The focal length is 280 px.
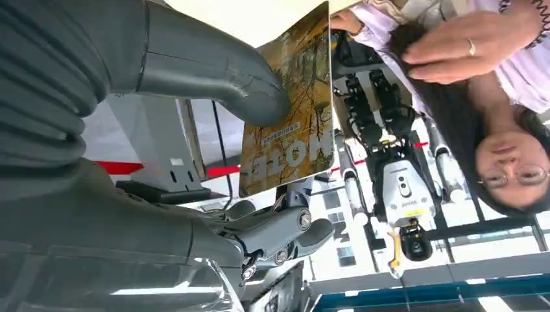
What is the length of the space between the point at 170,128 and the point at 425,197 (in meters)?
1.445

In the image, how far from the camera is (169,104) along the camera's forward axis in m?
1.187

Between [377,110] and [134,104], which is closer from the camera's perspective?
[134,104]

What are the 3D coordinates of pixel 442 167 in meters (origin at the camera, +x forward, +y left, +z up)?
(1.695, -1.012, -0.057)

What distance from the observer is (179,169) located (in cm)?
111.7

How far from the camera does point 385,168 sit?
1707mm

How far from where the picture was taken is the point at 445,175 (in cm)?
167.9

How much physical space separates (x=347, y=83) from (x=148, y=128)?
140.8 cm

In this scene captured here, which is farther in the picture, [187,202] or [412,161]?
[412,161]

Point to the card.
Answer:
(294, 111)

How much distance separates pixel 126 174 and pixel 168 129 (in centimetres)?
23.4

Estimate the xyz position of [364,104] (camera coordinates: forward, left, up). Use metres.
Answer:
(1.856, -0.591, 0.356)

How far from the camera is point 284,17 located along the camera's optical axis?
1.845 feet

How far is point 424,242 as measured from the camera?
1769mm

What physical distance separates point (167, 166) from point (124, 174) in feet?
0.532

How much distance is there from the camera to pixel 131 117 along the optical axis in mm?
1091

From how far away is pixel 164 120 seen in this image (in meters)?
1.135
